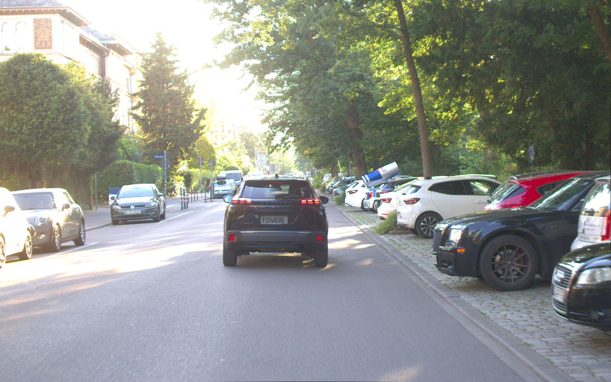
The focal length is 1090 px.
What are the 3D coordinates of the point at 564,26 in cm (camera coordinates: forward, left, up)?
(2978, -713, 436)

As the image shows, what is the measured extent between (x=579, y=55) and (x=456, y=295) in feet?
59.1

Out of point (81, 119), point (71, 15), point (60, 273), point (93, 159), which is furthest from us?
point (71, 15)

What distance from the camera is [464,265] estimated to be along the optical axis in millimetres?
13822

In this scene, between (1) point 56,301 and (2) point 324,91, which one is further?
(2) point 324,91

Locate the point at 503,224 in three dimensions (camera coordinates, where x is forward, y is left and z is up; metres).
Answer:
(13.69, -2.52, -0.46)

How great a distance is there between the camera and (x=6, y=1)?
249 ft

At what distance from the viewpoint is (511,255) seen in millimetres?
13755

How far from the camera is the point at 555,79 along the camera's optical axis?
108 feet

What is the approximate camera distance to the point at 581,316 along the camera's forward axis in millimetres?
9046

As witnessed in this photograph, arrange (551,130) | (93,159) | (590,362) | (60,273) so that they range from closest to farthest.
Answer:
(590,362), (60,273), (551,130), (93,159)

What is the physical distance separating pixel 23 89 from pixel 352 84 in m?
15.1

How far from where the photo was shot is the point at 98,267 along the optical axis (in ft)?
56.9

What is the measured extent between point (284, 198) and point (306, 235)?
681mm

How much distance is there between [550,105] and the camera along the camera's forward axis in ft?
94.5

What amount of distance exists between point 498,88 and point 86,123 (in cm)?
2051

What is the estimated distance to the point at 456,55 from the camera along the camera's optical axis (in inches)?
1115

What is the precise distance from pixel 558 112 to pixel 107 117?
29.5m

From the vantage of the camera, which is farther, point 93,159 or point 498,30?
point 93,159

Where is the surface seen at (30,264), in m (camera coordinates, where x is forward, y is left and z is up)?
(19.12, 4.78, -1.34)

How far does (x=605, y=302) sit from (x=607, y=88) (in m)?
23.5

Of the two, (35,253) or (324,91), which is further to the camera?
(324,91)

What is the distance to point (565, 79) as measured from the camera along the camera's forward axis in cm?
2789
